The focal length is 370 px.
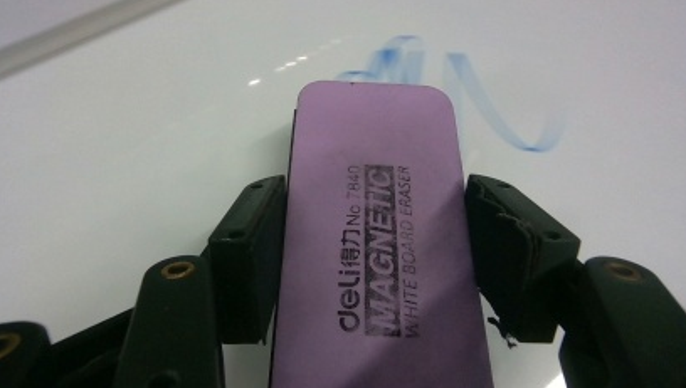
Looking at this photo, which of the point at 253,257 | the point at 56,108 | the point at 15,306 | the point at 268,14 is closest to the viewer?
the point at 253,257

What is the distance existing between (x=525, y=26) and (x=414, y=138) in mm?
124

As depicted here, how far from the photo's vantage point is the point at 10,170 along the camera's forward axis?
0.135 metres

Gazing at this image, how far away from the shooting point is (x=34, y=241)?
124 millimetres

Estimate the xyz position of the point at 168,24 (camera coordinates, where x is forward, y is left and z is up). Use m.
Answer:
(0.170, 0.082, 0.080)

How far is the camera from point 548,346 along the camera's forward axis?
112 millimetres

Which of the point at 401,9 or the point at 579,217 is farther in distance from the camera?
the point at 401,9

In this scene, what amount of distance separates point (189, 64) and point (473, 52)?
12.8 centimetres

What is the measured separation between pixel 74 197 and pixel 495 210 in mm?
141

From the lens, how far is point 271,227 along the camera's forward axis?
79 millimetres

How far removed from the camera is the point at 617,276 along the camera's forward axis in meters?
0.064

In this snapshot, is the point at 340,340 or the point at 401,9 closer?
the point at 340,340

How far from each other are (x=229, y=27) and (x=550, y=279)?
0.547 feet

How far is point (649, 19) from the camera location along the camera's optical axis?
0.182m

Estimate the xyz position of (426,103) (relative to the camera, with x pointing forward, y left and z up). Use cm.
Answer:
(10.4, -2.4, 2.6)

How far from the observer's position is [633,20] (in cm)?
18.0

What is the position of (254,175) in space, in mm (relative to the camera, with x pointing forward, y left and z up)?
(137, 33, 7)

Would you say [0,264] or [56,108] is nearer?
[0,264]

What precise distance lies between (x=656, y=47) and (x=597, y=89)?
0.045 meters

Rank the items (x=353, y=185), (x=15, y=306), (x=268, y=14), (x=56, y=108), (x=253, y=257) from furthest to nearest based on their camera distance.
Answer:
(x=268, y=14) > (x=56, y=108) > (x=15, y=306) > (x=353, y=185) > (x=253, y=257)

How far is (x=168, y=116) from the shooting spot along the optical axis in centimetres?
14.8

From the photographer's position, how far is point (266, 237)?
76mm

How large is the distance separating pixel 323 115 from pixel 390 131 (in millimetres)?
19
